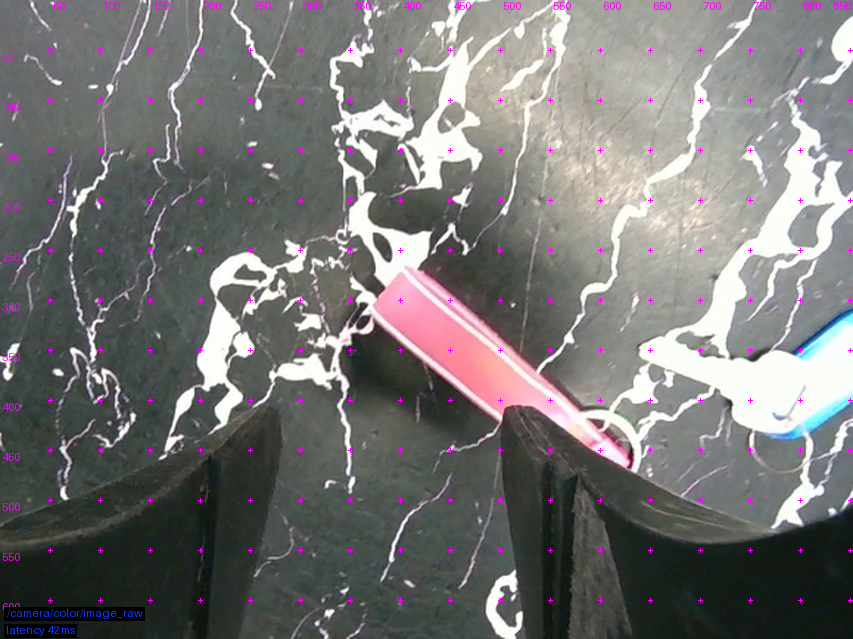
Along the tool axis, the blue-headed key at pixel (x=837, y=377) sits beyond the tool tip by 1.8 centimeters.
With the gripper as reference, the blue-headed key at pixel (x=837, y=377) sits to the right.
